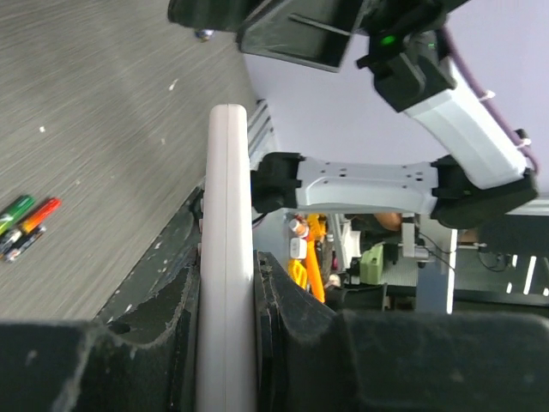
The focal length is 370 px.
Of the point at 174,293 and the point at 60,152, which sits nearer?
the point at 174,293

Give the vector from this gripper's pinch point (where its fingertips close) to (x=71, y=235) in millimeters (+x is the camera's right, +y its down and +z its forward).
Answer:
(-187, 11, 206)

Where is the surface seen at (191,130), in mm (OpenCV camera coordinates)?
(-131, -118, 572)

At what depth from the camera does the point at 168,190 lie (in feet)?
1.677

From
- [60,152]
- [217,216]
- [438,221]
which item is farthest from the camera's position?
[438,221]

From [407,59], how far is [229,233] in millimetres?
287

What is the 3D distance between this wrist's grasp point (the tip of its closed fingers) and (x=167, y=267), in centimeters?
38.4

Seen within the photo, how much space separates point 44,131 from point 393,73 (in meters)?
0.327

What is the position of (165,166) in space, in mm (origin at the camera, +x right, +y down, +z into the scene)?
(-153, -56, 503)

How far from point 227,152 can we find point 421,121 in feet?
1.080

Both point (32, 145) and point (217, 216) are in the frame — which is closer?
point (217, 216)

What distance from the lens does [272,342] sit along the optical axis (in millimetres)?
83

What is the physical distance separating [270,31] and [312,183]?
0.362m

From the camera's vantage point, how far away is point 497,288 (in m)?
4.642

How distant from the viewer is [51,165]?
33.4cm

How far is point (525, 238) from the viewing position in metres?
0.984

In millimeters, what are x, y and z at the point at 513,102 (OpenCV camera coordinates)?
(446, -195, 736)

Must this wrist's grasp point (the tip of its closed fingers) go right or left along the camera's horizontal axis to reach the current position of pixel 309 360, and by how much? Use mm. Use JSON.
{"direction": "right", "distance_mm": 22}

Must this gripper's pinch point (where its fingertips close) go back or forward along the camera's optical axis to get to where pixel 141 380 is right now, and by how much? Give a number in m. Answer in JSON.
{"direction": "back", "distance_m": 0.099}

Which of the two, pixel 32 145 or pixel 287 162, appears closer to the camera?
pixel 32 145

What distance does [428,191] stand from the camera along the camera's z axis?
523mm

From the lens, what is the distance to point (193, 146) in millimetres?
575

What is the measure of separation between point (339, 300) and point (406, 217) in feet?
6.502

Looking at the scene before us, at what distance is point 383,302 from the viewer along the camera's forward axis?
2.923 m

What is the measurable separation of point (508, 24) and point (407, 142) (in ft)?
0.875

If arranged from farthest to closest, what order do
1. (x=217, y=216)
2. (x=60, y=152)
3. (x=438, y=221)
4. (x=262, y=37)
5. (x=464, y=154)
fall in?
(x=438, y=221), (x=464, y=154), (x=60, y=152), (x=262, y=37), (x=217, y=216)

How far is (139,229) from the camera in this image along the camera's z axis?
452mm
